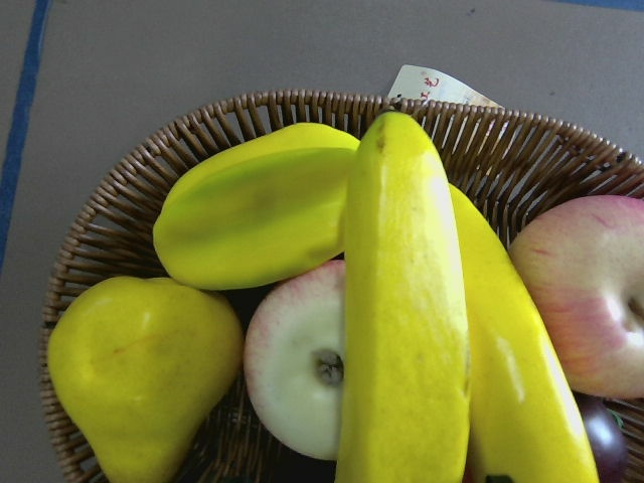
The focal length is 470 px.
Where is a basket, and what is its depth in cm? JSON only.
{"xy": [519, 163], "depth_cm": 22.8}
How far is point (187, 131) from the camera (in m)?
0.212
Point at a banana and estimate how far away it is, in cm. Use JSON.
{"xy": [406, 396], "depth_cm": 13.0}
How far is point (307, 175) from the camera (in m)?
0.182
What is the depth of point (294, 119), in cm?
22.1
